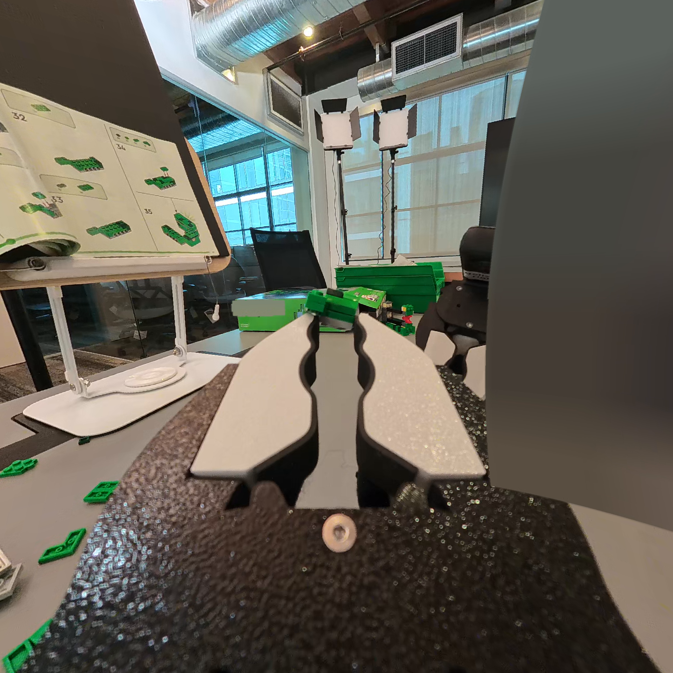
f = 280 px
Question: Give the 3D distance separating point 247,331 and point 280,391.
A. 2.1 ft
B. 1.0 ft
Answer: A.

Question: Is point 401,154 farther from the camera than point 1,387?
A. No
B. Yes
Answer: B.

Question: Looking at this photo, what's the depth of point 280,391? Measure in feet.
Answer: 0.3 ft.

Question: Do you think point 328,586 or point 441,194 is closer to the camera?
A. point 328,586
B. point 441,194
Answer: A.

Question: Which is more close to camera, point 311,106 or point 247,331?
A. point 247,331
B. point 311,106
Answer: A.

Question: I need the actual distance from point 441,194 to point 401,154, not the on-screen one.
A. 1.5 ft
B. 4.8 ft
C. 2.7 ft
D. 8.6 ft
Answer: C.

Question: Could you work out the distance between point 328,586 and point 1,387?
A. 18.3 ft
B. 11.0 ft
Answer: B.

